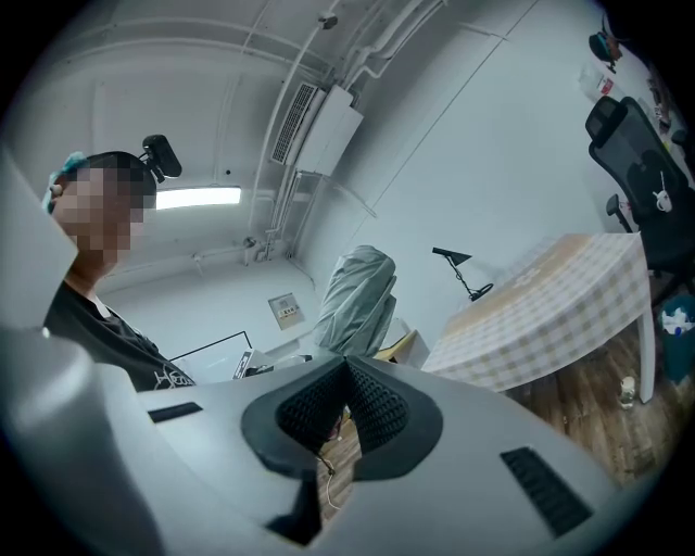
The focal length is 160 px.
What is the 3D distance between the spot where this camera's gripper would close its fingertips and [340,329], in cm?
5.1

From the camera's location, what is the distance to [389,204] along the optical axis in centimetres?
162.5

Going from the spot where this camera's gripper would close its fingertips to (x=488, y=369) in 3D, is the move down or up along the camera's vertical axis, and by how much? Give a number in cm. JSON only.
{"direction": "down", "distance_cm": 27.1}

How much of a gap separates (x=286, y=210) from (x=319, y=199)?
1.726ft

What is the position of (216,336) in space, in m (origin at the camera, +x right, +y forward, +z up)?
(-1.709, 1.737, -0.778)

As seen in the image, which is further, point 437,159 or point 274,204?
point 274,204

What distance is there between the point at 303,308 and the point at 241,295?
0.980 m

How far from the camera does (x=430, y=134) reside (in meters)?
1.126

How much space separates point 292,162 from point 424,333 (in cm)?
235.5

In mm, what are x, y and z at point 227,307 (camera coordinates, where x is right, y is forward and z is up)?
(-1696, 1994, -443)

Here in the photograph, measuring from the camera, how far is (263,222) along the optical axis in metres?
2.258

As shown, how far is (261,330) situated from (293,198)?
1.920 m

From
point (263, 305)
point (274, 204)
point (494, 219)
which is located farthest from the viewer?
point (263, 305)

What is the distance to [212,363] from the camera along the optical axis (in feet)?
4.623

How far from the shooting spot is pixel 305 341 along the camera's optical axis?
2.323 meters

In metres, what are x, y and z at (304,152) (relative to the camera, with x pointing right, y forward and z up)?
(-0.444, 1.425, 1.277)

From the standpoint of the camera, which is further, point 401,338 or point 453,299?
point 401,338

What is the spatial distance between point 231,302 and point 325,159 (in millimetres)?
2260

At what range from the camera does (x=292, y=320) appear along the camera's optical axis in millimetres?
2395

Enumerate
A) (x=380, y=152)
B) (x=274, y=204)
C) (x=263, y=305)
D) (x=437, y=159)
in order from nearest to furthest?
(x=437, y=159)
(x=380, y=152)
(x=274, y=204)
(x=263, y=305)

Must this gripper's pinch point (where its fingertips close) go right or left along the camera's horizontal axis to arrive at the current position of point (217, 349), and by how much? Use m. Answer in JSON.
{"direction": "left", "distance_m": 1.481}

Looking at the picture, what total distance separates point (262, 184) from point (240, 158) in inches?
17.08

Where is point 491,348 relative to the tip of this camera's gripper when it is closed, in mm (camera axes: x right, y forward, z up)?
(491, 315, -188)

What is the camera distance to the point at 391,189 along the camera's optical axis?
156.1 centimetres

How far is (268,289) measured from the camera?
8.122ft

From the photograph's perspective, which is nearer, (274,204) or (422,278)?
(422,278)

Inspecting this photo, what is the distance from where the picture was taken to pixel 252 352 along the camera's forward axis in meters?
0.209
